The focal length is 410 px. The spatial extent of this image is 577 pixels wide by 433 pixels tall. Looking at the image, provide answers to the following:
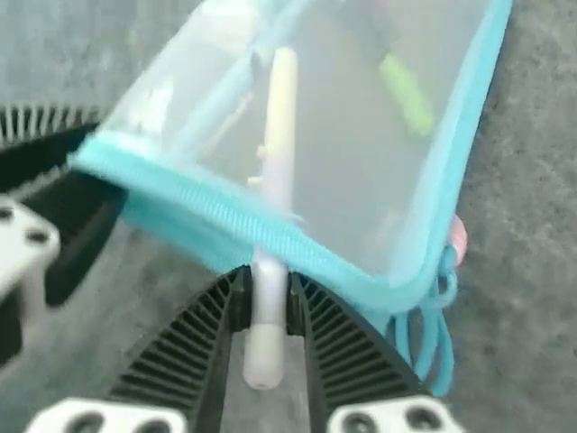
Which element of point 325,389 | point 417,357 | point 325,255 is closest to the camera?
point 325,389

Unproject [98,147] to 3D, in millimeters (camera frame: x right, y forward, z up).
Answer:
(-73, 151, 26)

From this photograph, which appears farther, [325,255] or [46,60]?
[46,60]

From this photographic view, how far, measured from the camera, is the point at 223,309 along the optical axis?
112 millimetres

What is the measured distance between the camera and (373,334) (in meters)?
0.101

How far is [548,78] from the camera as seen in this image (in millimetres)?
225

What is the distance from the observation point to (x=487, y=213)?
21.3 cm

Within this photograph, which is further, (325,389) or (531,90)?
(531,90)

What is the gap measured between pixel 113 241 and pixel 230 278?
118mm

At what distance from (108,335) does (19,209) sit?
0.381 ft

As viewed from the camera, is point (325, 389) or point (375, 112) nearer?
point (325, 389)

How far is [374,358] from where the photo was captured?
96mm

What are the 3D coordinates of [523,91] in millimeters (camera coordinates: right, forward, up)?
(124, 224, 69)

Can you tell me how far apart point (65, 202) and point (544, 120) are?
0.232 metres

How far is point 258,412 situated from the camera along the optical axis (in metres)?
0.202

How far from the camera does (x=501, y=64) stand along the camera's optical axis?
226mm

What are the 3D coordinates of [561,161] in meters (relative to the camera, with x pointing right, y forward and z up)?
(0.141, 0.218, 0.030)

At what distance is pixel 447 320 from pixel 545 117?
0.123 metres

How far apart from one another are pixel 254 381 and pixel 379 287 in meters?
0.049

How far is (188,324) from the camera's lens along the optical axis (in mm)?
105

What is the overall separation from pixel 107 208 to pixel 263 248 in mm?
56

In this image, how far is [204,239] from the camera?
6.32 inches

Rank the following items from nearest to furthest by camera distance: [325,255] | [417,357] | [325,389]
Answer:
[325,389]
[325,255]
[417,357]
